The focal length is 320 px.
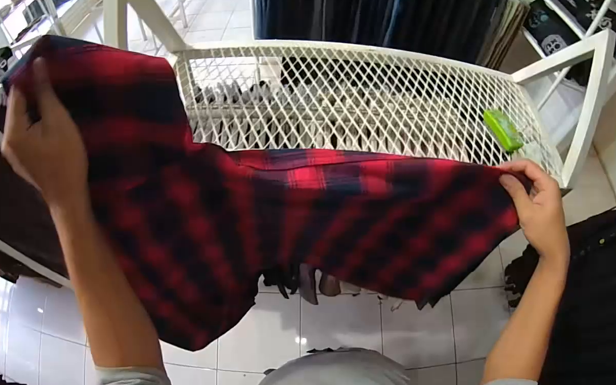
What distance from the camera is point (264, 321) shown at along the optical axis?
4.579 ft

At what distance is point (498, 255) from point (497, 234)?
4.746ft

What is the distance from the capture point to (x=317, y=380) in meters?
0.348

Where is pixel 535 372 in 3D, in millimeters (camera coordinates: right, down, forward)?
(300, 232, 282)

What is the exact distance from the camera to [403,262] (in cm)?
58.6

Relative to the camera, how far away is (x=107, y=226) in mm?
322

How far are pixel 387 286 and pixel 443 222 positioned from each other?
27.7cm

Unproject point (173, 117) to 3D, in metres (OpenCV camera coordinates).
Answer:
(-0.123, -0.070, 0.264)

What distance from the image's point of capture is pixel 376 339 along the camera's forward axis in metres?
1.385

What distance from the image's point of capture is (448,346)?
53.95 inches

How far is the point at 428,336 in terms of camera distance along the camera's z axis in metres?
1.404

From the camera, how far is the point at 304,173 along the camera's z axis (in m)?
0.321

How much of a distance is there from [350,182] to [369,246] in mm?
312

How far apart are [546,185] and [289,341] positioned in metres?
1.370

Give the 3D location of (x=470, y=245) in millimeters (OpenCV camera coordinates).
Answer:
(269, 85, 470)

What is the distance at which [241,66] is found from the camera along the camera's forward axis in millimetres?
681
